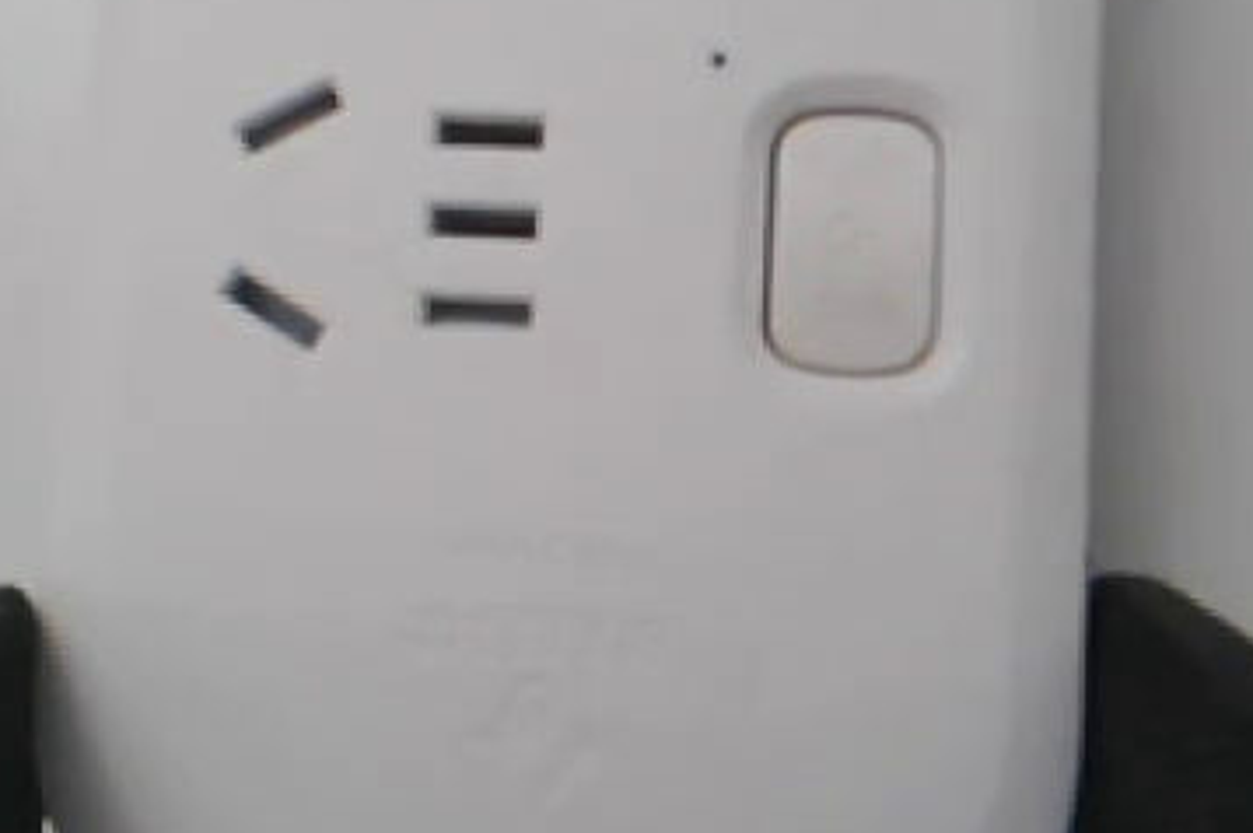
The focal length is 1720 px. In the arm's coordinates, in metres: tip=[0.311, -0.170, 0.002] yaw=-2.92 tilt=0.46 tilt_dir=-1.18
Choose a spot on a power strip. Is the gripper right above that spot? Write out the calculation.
Power strip: at (565, 572)
Going straight down, the gripper lands at: (562, 777)
Error right in the picture ≈ 0.000 m
Error up in the picture ≈ 0.015 m
Picture right, in the arm's axes = (cos(yaw), sin(yaw)) = (cos(-2.92), sin(-2.92)) = (-0.976, -0.220)
Picture up, in the arm's axes = (-sin(yaw), cos(yaw)) = (0.220, -0.976)
Move = error right × picture right + error up × picture up = 0.000 × (-0.976, -0.220) + 0.015 × (0.220, -0.976) = (0.003, -0.015) m
Goal = tip + move = (0.311, -0.170) + (0.003, -0.015) = (0.314, -0.185) m
Length of the move = √(0.003² + (-0.015)²) = 0.015 m
Lined up (within 0.02 m)? 0.015 < 0.02, so yes
